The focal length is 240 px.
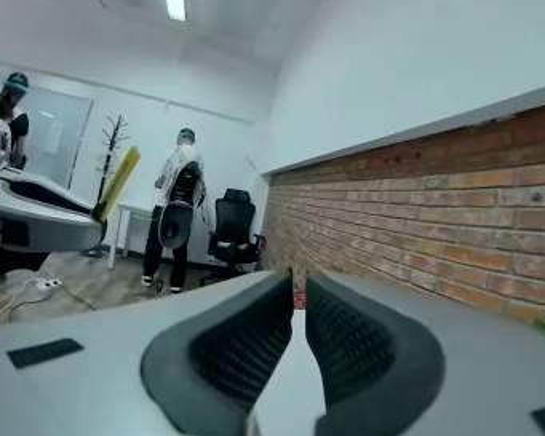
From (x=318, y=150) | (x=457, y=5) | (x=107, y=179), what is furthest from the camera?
(x=107, y=179)

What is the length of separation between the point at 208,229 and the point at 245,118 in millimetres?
1640

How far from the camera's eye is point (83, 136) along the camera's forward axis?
275.2 centimetres

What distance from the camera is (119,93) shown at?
109.47 inches

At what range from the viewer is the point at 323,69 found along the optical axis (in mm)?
1543

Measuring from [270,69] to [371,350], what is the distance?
3.89 metres

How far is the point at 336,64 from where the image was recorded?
52.87 inches

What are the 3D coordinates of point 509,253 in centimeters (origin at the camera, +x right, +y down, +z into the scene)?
(62.9, 14.2, 50.0)

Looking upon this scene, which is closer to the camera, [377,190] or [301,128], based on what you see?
[377,190]

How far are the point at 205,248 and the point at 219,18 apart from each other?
10.076 feet

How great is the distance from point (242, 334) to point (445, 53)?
3.024ft

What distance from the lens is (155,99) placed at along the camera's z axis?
2919mm

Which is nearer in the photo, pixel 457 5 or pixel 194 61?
pixel 457 5

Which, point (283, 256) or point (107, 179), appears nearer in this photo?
point (283, 256)

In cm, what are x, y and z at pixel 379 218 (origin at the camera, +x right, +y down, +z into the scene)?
(49.2, 1.6, 106.7)

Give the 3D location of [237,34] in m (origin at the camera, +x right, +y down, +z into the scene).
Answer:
(-0.540, -2.429, 2.608)

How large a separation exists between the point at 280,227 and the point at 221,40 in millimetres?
2742

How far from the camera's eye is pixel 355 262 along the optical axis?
1.22m

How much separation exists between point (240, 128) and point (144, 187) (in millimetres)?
1549

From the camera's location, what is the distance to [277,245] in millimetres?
2529

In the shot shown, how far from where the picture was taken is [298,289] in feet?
6.18

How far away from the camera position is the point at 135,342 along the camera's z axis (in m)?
0.06

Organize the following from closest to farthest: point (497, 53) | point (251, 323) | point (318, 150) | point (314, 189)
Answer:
point (251, 323), point (497, 53), point (318, 150), point (314, 189)
